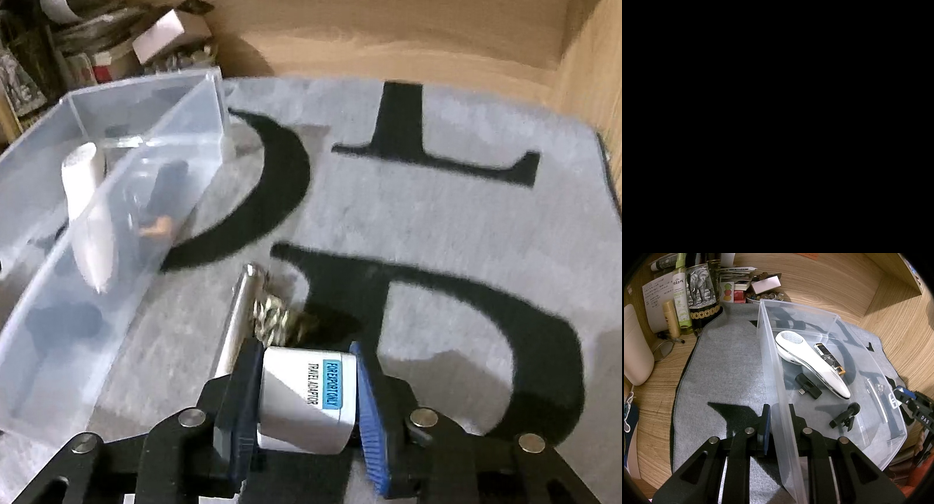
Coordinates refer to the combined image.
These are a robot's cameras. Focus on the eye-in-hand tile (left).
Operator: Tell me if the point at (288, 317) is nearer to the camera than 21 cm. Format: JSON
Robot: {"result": true}
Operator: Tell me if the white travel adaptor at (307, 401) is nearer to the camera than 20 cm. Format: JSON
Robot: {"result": true}
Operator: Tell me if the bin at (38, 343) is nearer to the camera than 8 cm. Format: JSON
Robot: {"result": false}
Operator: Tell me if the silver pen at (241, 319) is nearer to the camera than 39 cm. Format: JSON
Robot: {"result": true}
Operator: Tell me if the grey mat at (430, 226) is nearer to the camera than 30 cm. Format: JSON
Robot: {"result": true}
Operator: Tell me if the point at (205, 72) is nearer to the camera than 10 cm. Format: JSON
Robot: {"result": false}
